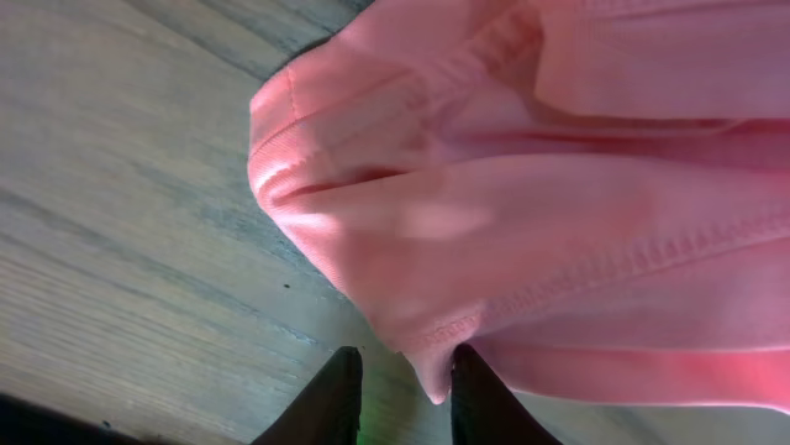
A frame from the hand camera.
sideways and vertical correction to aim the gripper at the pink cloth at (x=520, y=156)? Right by 0.024 metres and up by 0.050 metres
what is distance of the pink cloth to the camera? 0.075 metres
